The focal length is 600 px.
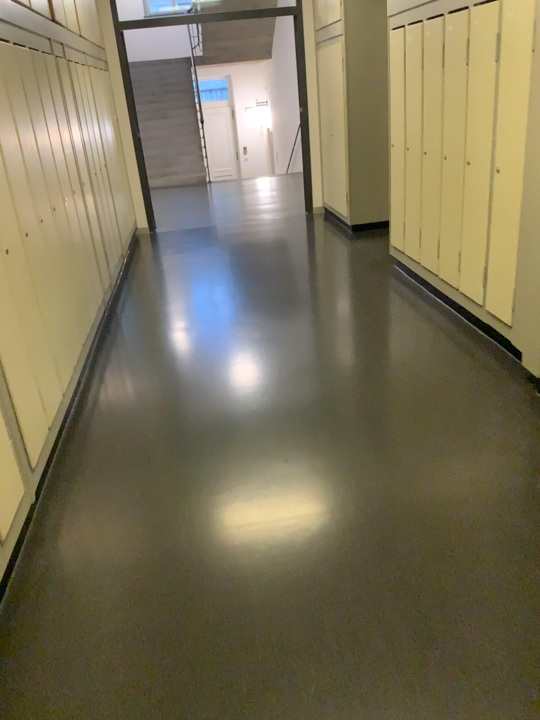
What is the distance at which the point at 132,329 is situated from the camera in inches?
166

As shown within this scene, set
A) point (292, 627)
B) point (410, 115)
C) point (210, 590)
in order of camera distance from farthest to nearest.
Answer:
point (410, 115) → point (210, 590) → point (292, 627)

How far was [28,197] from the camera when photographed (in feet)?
8.73

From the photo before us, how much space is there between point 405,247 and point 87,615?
3649 millimetres

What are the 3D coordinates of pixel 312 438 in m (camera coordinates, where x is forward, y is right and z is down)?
(2.74, 0.20, 0.40)

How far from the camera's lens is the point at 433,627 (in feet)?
5.69

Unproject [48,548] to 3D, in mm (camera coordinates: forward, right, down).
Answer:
(2193, -809, 719)

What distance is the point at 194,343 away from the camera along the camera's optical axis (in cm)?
388

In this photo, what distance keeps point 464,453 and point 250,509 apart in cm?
93

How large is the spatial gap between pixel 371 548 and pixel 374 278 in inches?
122

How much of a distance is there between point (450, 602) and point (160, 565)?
96cm

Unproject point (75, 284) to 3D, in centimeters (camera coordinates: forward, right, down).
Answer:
(343, -110, -39)

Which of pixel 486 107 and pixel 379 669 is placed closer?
pixel 379 669

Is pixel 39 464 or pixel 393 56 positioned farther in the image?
pixel 393 56

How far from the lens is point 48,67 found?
3441mm

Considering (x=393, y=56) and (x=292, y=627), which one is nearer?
(x=292, y=627)

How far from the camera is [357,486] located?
2.38 meters

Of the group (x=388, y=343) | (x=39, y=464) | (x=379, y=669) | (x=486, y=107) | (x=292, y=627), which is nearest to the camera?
(x=379, y=669)

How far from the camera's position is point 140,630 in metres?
1.82

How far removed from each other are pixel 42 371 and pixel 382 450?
1.50 meters

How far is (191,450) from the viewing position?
2.73 metres

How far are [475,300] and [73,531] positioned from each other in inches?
101

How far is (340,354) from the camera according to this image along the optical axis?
3.54 m
